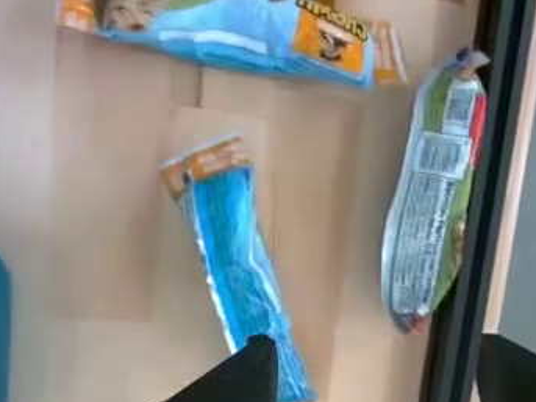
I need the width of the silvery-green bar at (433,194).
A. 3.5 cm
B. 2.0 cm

A. 3.5 cm

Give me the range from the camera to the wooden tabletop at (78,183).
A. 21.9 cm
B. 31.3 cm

A. 21.9 cm

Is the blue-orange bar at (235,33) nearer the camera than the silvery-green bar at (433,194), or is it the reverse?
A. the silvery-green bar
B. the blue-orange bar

B. the blue-orange bar

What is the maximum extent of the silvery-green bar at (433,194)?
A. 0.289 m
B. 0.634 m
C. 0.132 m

C. 0.132 m

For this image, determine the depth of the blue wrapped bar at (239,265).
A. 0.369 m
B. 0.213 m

B. 0.213 m

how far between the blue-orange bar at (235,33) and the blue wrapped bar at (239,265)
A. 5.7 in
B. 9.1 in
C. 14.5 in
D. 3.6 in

D. 3.6 in

